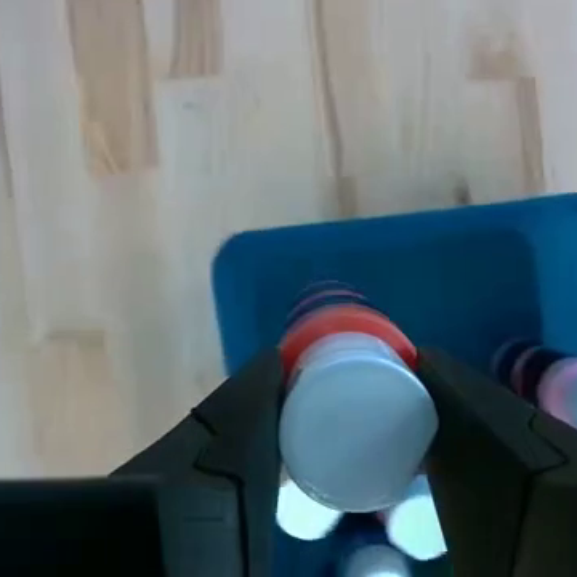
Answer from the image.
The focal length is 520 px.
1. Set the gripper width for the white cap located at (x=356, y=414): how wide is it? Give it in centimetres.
2.4 centimetres
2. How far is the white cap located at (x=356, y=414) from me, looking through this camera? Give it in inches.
3.3 inches
